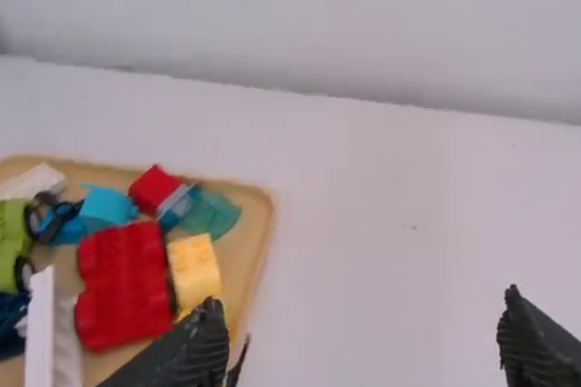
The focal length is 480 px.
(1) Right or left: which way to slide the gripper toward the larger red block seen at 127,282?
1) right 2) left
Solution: 2
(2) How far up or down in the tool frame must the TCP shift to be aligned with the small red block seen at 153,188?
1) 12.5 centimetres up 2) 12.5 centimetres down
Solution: 2
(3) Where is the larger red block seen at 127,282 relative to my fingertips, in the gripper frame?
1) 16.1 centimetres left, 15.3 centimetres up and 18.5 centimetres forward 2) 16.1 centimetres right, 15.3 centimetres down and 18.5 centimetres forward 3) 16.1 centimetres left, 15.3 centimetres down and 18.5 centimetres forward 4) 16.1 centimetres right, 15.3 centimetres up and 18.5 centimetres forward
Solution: 3
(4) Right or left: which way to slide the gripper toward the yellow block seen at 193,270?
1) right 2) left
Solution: 2
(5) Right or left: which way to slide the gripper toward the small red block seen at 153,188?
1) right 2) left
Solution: 2
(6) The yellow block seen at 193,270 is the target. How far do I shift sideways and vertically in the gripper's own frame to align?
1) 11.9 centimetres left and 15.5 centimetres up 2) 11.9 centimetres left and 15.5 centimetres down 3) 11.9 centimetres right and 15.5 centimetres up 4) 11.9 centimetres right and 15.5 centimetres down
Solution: 2
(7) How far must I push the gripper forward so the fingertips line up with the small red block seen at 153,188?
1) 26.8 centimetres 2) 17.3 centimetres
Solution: 1
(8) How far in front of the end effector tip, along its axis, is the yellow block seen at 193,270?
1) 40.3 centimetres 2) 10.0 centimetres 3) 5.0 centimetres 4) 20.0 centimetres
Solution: 4
